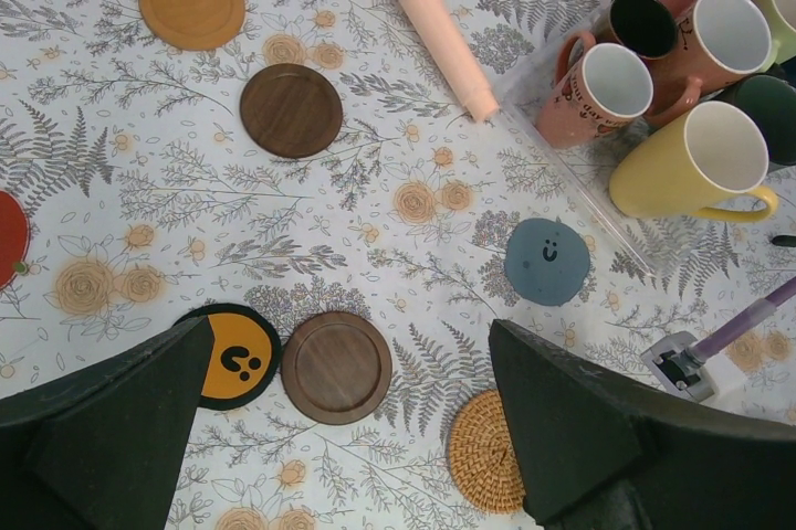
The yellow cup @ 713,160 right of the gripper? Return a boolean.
True
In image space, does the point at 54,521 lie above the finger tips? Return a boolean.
False
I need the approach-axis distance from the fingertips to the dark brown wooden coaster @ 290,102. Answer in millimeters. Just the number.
303
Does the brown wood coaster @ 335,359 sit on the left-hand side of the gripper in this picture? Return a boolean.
True
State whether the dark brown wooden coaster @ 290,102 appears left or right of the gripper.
left
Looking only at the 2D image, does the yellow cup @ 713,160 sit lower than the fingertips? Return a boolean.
False
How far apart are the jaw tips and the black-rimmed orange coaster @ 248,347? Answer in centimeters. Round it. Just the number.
24
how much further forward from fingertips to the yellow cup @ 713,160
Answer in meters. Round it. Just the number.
0.26
